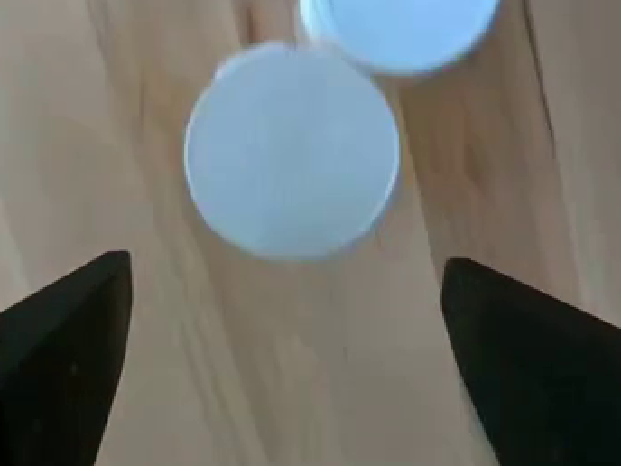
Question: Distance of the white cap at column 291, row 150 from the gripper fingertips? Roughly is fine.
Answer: ~1 inch

